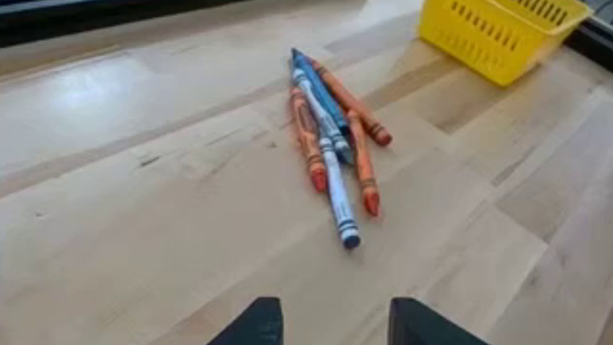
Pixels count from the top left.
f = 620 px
Prompt: So how far away from us is the spot at (x=523, y=31) in this picture? Give it in centimeters. Digits only.
Response: 48.4

Prompt: Which is closest to the camera between the spot at (x=453, y=290) and the spot at (x=190, y=255)?
Response: spot at (x=190, y=255)

Prompt: Estimate depth: the spot at (x=435, y=273). Give it in centimeters. Digits only.
Response: 30.0

Prompt: I'd like to know the distance between the spot at (x=190, y=255) and the spot at (x=453, y=290). Give it in centimeters. Digits only.
Response: 12.7

